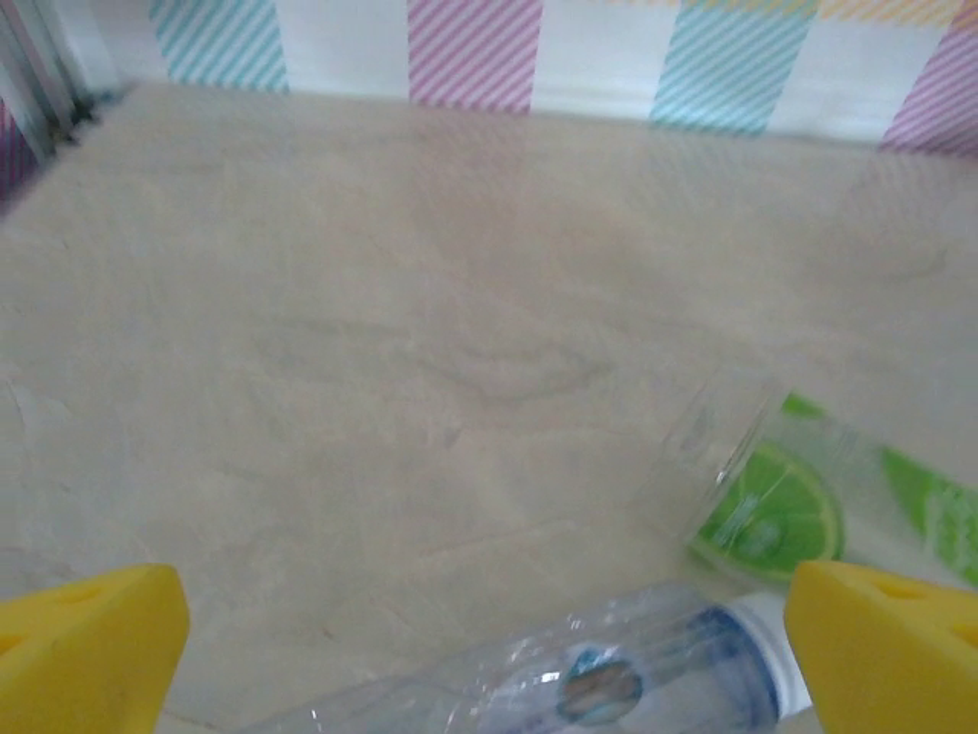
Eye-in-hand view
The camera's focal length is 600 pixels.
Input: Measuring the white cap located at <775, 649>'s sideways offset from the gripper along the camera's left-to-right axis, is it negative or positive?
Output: positive
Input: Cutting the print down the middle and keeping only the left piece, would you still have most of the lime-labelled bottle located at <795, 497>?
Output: no
